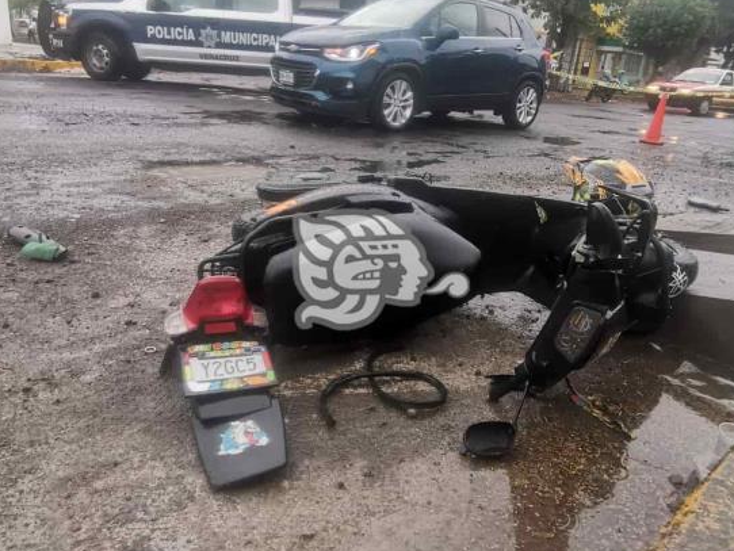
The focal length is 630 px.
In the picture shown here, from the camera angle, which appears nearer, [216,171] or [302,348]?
[302,348]

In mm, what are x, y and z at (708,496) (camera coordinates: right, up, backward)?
(917, -592, -1676)

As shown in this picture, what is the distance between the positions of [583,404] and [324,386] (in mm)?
920

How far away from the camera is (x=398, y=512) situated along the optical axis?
1.68 metres

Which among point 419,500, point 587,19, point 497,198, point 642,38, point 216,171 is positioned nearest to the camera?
point 419,500

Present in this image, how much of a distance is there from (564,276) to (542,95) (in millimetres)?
8085

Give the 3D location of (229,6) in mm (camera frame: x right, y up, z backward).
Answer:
(-2308, 4530, -10582)

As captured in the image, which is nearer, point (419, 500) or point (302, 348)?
point (419, 500)

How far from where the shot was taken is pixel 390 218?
7.63 feet

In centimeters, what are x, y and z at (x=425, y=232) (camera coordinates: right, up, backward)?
(22, 17, -239)

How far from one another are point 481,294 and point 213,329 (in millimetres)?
1239

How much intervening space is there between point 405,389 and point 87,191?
122 inches

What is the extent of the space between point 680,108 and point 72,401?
22.0 m

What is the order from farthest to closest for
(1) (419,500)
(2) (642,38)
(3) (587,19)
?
(2) (642,38) → (3) (587,19) → (1) (419,500)

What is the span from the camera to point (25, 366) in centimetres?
223

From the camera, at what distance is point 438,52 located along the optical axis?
25.4 ft

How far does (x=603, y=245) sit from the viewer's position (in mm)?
1971

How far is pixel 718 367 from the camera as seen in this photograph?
2645 millimetres

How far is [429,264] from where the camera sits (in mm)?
2380

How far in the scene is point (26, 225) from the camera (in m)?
3.64

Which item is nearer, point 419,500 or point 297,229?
point 419,500

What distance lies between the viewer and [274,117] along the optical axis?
8.44 m

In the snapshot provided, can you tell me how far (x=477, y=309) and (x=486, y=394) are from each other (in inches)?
30.3
